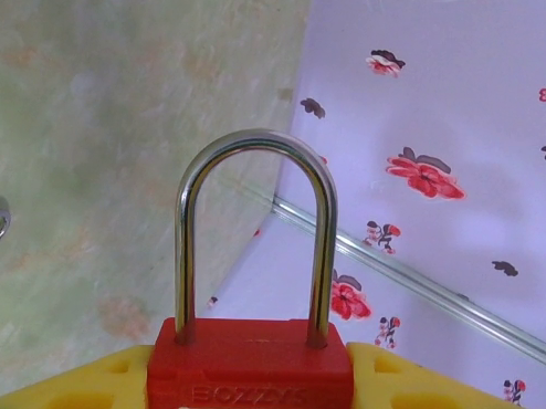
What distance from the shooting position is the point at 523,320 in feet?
2.71

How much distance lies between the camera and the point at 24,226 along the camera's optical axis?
22.9 cm

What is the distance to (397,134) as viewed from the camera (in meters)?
0.62

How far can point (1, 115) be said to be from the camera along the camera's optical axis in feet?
0.59

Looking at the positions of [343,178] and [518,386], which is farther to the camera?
[518,386]

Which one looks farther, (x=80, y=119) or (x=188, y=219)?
(x=80, y=119)

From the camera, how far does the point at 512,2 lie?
0.42m

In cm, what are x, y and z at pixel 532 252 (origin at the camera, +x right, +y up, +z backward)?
(39.0, -7.3, -67.8)

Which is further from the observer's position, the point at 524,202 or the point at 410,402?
the point at 524,202

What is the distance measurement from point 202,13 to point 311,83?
35.5 centimetres

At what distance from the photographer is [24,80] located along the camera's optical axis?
0.18 meters

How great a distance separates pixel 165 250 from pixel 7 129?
10.88 inches

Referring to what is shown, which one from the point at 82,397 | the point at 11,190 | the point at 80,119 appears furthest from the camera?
the point at 80,119

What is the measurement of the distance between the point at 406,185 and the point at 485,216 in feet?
0.40

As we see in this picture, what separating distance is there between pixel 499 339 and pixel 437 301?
0.13 meters

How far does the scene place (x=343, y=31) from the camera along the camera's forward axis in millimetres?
534

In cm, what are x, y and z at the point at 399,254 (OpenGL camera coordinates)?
(24.8, -9.9, -87.3)

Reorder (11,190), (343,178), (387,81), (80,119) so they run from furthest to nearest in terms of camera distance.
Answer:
(343,178)
(387,81)
(80,119)
(11,190)

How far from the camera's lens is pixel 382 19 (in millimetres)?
497

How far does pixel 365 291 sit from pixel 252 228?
0.873 feet

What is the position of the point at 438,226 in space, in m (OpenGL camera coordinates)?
(0.274, -0.036, -0.741)

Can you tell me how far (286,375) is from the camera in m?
0.07

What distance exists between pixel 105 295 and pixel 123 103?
19.0 centimetres
